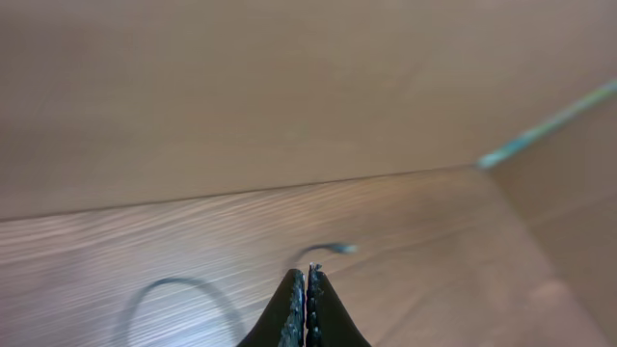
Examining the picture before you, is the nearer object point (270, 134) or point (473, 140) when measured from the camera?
point (270, 134)

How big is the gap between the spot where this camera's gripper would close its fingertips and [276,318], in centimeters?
3.2

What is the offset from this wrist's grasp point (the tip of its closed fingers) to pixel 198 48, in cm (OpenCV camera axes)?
(-8.7, -13.3, 15.1)

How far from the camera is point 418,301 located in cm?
57.6

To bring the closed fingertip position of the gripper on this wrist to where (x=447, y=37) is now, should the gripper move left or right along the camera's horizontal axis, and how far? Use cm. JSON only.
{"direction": "right", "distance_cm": 16.2}

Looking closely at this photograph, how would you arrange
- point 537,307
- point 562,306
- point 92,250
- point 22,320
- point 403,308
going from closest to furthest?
point 22,320 → point 92,250 → point 403,308 → point 537,307 → point 562,306

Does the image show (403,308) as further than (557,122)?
No

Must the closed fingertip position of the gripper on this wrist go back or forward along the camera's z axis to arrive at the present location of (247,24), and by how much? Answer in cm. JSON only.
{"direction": "forward", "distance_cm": 15.0}

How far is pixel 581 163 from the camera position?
33.03 inches

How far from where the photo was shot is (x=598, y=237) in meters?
0.828

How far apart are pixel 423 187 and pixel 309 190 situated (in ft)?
1.195

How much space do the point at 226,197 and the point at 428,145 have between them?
1.436 feet

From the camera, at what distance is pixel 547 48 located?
49.1cm

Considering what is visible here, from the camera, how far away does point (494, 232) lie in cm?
86.6

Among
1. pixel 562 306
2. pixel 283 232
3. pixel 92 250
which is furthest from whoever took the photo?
pixel 562 306

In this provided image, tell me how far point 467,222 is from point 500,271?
0.459 feet

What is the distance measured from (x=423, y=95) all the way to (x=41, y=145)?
1.496 feet

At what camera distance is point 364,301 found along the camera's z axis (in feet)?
1.687

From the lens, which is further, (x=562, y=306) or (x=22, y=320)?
(x=562, y=306)

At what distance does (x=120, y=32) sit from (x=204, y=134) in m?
0.142

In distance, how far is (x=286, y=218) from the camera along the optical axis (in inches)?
20.61

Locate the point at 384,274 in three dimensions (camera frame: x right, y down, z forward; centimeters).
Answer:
(13.5, 18.2, 56.8)

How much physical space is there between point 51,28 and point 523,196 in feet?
3.693

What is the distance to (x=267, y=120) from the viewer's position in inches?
14.38

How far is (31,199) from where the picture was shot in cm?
31.7

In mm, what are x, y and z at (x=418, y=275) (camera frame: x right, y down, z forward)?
(215, 199, 615)

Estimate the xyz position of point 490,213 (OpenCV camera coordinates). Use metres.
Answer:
(0.531, 0.115, 0.915)
